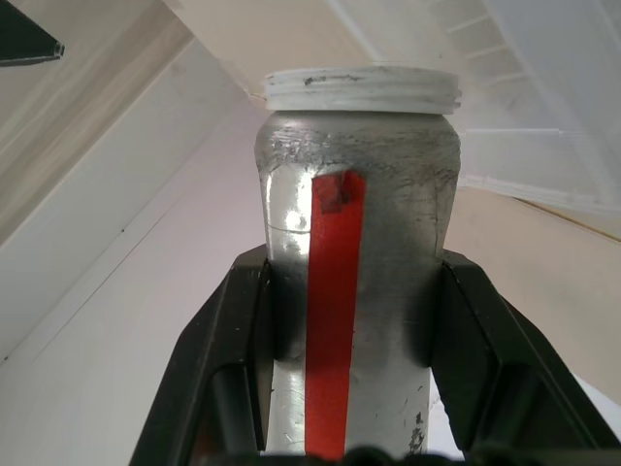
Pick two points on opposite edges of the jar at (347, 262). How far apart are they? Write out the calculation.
Actual size ~ 3.5 cm
Edges: (270, 262), (441, 262)
Size in pixels = 441 - 270 = 171 px
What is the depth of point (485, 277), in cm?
7.6
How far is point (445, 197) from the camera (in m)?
0.073
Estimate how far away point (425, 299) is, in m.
0.078
